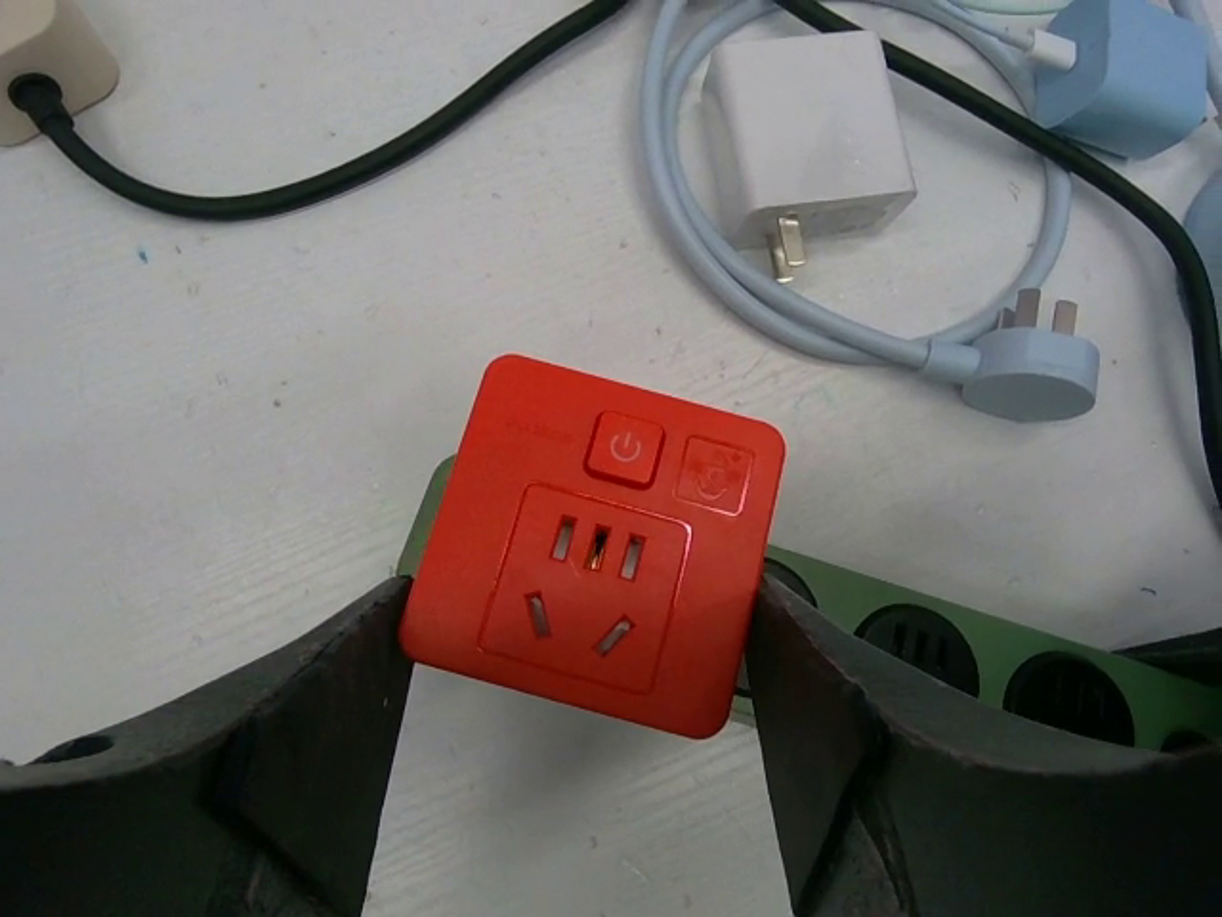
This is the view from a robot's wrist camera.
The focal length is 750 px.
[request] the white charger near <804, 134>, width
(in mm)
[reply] Approx. 57 millimetres.
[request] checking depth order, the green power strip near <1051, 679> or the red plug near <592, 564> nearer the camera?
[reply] The red plug.
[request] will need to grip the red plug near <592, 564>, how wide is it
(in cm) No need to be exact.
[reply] Approx. 6 centimetres.
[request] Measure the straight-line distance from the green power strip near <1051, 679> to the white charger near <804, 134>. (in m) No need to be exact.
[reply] Approx. 0.17 metres.
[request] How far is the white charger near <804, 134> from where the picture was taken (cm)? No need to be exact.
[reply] Approx. 22 centimetres.
